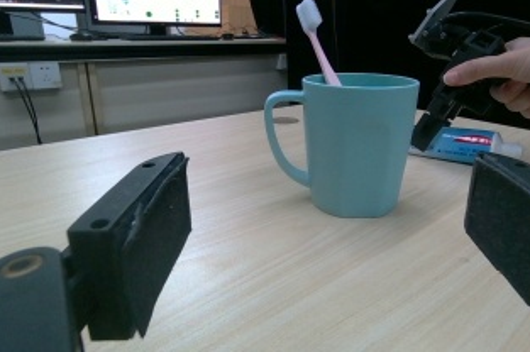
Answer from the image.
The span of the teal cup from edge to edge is 108 mm.
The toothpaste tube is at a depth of 385 mm.
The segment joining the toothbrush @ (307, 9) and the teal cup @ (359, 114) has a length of 121 mm.
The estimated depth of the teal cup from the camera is 246 mm.
